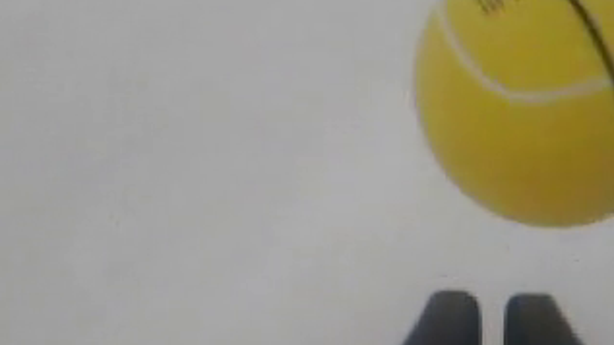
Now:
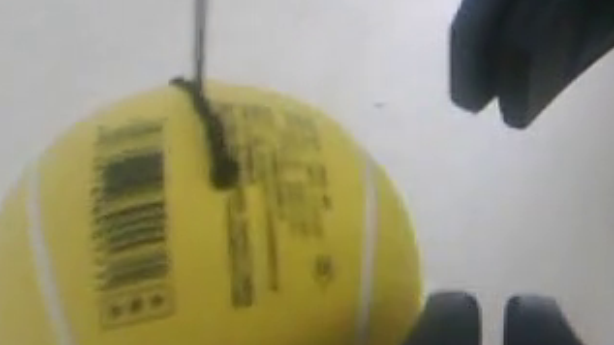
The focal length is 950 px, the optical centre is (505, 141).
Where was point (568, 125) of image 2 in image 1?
out of view
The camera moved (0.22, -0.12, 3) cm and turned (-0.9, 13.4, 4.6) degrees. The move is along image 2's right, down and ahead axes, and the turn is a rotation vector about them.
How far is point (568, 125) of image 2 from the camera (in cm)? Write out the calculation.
In image 1: out of view, so can't triangulate
Estimated depth ≈ 40.8 cm
